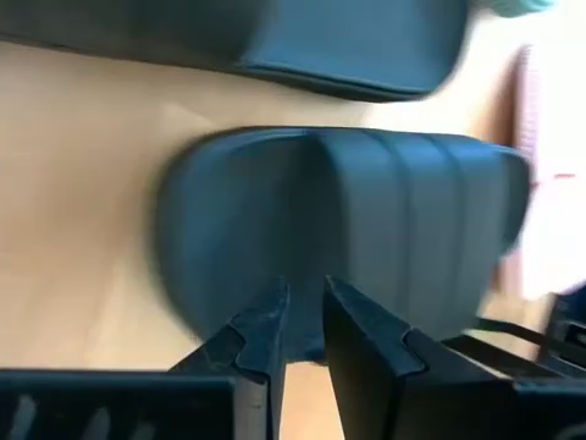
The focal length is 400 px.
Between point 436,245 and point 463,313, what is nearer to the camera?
point 436,245

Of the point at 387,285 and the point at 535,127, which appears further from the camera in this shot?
the point at 535,127

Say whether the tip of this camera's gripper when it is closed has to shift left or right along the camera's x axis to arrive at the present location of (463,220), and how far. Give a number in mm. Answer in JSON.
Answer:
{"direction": "right", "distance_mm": 70}

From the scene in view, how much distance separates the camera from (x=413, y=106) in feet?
0.707

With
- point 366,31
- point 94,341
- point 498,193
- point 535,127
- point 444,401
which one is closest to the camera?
point 444,401

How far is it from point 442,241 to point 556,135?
0.564ft

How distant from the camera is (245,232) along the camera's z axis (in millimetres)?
138

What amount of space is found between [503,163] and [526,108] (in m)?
0.096

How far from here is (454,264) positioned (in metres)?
0.178

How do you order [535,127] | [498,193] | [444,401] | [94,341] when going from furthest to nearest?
1. [535,127]
2. [498,193]
3. [94,341]
4. [444,401]

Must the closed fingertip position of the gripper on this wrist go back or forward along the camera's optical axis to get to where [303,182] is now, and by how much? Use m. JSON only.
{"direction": "forward", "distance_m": 0.031}

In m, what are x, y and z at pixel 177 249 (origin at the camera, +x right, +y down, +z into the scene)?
(-0.039, 0.010, 0.129)

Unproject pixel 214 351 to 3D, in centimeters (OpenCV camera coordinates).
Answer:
(-1.3, 2.1, 6.3)

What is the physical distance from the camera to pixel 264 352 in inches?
2.49

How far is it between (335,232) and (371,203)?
1.6 centimetres

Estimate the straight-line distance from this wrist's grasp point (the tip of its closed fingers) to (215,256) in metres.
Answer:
0.040

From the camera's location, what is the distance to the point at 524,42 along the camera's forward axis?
0.283 metres

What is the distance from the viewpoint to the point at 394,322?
78 millimetres

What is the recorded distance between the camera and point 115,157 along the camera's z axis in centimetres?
12.2

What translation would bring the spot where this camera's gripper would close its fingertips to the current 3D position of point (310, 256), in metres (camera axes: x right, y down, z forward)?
(0.003, -0.007, 0.032)

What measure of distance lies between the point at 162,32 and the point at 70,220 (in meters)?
0.068

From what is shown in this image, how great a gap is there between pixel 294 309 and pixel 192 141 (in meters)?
0.070

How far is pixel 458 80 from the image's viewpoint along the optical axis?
23.8 cm

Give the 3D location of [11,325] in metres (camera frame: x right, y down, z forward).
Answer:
(-0.083, 0.031, 0.110)

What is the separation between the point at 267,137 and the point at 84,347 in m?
0.094

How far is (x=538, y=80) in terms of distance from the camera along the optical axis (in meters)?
0.259

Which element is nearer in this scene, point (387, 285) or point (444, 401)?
point (444, 401)
